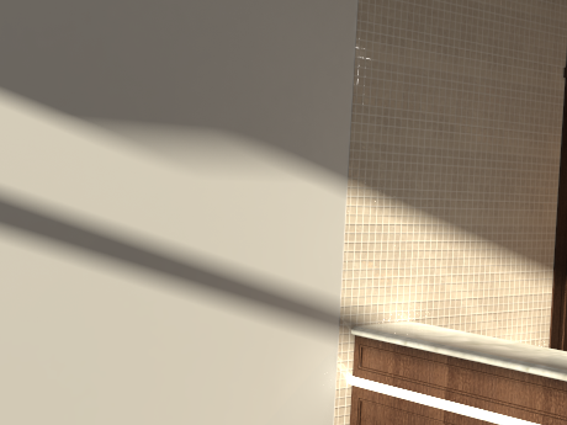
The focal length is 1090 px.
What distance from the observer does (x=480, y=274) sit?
14.5 ft

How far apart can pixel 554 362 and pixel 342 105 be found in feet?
3.89

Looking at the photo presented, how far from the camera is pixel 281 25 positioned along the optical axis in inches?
145

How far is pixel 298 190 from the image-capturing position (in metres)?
3.78

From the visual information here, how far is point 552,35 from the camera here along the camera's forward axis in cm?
460

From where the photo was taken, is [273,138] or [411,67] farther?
[411,67]

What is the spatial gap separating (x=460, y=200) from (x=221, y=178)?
3.80 feet

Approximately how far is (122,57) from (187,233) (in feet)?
1.93

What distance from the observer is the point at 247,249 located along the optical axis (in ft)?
12.0

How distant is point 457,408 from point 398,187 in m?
0.91

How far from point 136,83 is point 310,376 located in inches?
48.1

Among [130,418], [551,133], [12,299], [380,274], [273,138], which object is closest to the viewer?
[12,299]

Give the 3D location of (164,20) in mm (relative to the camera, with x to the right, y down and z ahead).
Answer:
(-361, -592, 3407)

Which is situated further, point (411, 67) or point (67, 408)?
point (411, 67)

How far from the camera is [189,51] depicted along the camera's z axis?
3469 mm

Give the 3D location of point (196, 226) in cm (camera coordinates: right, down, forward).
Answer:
(-27, 4, 353)

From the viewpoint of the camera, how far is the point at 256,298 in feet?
12.2

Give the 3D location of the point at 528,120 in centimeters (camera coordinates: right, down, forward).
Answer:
(104, -39, 454)

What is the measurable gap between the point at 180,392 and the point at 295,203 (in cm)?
74

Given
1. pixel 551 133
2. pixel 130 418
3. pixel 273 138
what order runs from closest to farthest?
pixel 130 418 → pixel 273 138 → pixel 551 133

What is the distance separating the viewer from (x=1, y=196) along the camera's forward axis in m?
3.13

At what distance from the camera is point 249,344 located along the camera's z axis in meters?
3.70

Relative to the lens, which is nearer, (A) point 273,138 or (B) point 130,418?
(B) point 130,418
